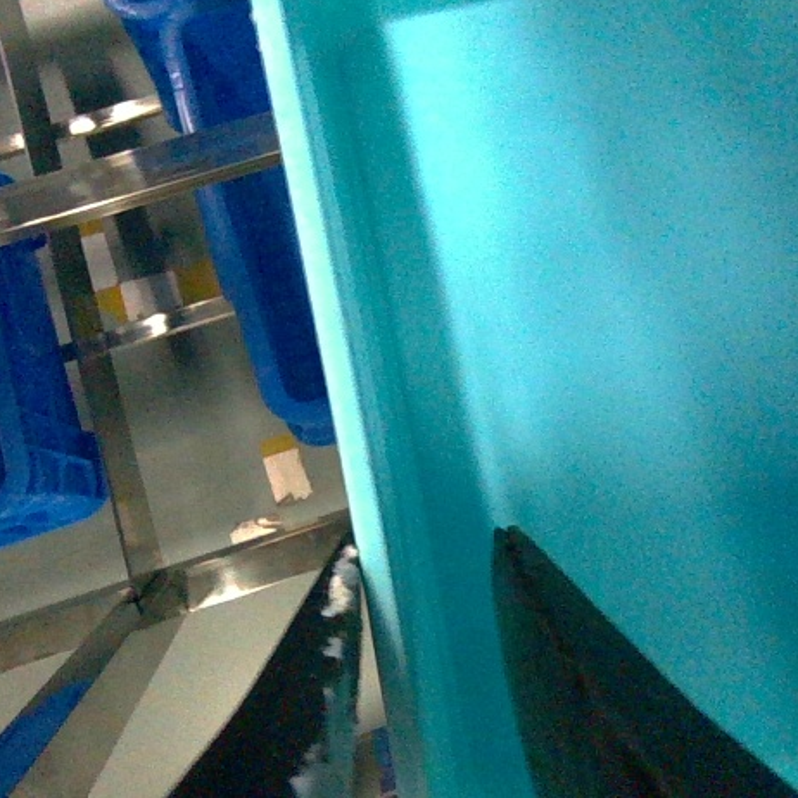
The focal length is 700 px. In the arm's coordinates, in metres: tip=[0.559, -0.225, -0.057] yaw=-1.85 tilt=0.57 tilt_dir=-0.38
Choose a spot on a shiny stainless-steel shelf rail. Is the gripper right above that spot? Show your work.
Shiny stainless-steel shelf rail: pixel (107, 185)
Where the gripper would land: (384, 496)
Gap right in the image ≈ -0.099 m
Gap up in the image ≈ 0.116 m
Image right, in the arm's axes = (cos(yaw), sin(yaw)) = (cos(-1.85), sin(-1.85)) = (-0.276, -0.961)
Image up, in the arm's axes = (-sin(yaw), cos(yaw)) = (0.961, -0.276)
Move = gap right × image right + gap up × image up = -0.099 × (-0.276, -0.961) + 0.116 × (0.961, -0.276) = (0.139, 0.063) m
Target = tip + move = (0.559, -0.225) + (0.139, 0.063) = (0.698, -0.162) m
Distance to move = √(0.139² + 0.063²) = 0.153 m
Lined up (within 0.02 m)? 0.153 ≥ 0.02, so no
